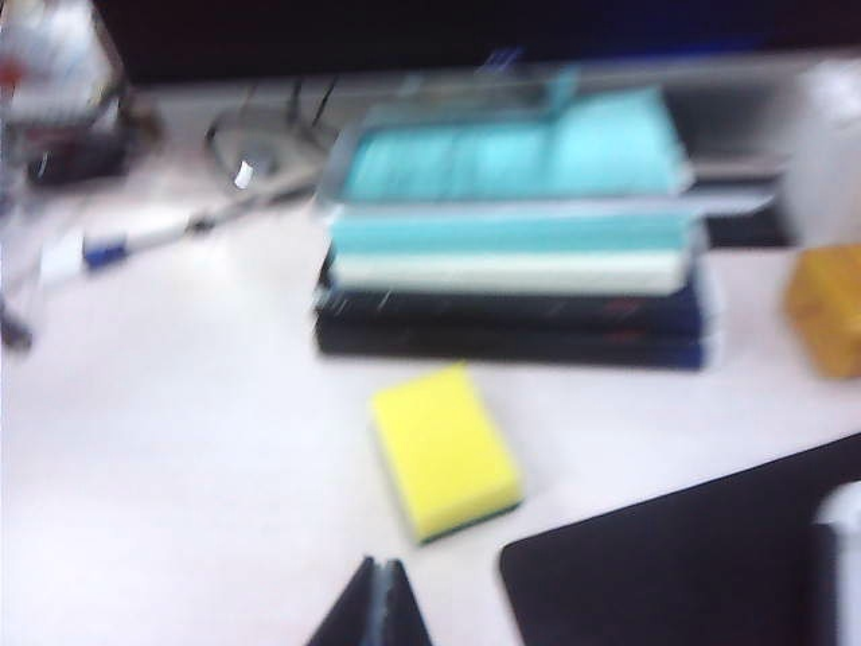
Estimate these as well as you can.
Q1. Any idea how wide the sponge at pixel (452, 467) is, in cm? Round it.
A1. 7 centimetres

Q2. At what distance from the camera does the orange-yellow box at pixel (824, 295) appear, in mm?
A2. 409 millimetres

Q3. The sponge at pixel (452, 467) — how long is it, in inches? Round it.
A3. 4 inches

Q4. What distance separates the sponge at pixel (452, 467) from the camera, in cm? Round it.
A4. 37 centimetres

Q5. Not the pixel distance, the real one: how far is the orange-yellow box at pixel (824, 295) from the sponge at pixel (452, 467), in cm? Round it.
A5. 27 centimetres

